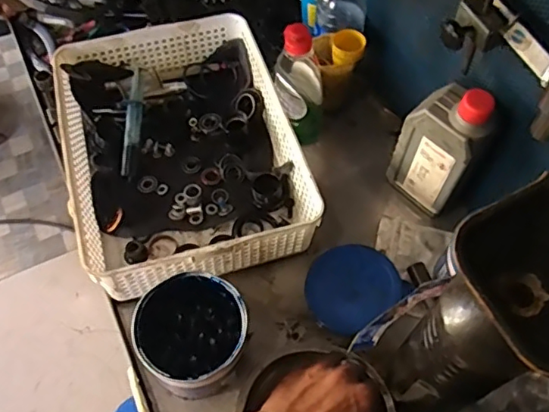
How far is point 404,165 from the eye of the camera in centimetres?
61.2

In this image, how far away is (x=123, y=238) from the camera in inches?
24.48

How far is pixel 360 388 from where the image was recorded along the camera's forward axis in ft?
1.516

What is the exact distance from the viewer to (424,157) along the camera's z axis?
1.890 ft

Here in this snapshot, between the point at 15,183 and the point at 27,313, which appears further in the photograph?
the point at 15,183

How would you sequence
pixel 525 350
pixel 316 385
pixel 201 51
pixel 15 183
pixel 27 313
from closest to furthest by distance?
pixel 525 350
pixel 316 385
pixel 201 51
pixel 27 313
pixel 15 183

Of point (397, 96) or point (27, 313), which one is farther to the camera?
point (27, 313)

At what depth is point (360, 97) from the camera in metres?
0.732

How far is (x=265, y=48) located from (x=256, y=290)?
13.57 inches

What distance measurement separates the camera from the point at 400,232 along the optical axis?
2.067ft

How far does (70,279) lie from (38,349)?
19.7cm

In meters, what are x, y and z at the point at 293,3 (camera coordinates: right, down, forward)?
(0.027, -0.293, 0.777)

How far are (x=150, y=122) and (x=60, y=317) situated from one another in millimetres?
947

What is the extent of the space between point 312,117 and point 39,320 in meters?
1.110

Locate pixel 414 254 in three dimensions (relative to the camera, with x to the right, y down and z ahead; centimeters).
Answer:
(16.0, 5.5, 61.5)

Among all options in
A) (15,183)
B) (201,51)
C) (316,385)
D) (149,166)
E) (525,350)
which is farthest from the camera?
(15,183)

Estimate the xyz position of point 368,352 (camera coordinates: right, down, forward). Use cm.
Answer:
(10.0, 15.6, 58.0)

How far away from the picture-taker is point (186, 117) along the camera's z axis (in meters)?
0.690

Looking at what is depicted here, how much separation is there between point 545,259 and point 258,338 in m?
0.330

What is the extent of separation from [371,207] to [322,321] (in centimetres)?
15.8

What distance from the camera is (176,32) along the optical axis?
2.294 feet

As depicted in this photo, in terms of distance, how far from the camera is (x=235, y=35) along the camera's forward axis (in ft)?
2.363

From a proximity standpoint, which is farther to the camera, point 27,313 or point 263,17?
point 27,313
